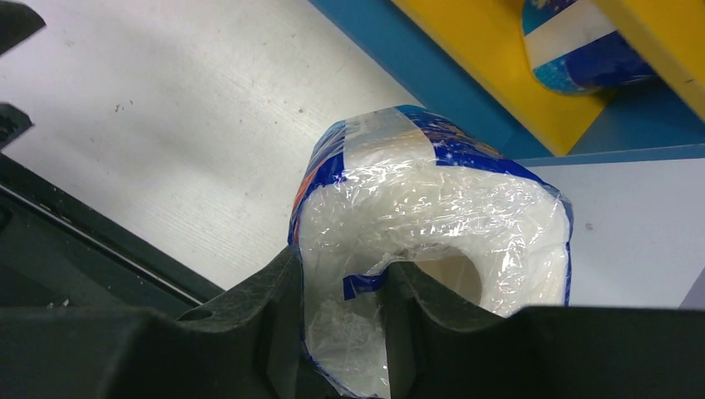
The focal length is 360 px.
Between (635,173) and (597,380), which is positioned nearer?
(597,380)

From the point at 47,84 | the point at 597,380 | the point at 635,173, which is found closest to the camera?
the point at 597,380

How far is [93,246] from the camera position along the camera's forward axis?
1.314ft

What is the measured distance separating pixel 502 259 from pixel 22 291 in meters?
0.496

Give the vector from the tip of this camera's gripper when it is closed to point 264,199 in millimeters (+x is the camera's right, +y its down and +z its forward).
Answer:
(-96, -18, 271)

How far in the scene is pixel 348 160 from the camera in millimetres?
112

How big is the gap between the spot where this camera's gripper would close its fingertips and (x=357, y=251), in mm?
36

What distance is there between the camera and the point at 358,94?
0.427 meters

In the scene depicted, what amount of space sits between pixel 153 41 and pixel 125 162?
138 mm

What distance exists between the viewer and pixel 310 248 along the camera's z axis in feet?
0.371

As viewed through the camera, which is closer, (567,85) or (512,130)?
(567,85)

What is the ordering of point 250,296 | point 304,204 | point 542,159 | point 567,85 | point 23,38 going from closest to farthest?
point 250,296 → point 304,204 → point 23,38 → point 567,85 → point 542,159

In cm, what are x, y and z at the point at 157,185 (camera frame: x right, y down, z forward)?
(-21.7, -1.5, 40.5)

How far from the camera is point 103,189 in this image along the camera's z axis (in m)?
0.398

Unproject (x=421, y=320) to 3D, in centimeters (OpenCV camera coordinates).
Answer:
(1.4, 2.4, 7.0)

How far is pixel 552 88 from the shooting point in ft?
0.969

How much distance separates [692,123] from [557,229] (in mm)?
183

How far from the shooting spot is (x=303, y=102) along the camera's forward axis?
0.420 m

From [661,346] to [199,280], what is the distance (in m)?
0.439

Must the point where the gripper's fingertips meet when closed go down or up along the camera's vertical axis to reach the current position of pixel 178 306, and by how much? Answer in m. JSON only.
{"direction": "down", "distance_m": 0.105}

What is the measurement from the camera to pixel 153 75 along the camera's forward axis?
398mm

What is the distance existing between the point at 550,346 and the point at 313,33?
17.31 inches

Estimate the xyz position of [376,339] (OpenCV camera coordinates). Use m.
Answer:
(0.009, 0.049, 0.126)

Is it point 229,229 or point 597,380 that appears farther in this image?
point 229,229

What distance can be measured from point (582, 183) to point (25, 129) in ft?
1.777

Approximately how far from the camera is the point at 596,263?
0.475m

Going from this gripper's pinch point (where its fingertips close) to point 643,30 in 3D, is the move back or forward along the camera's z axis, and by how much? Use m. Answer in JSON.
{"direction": "forward", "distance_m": 0.019}
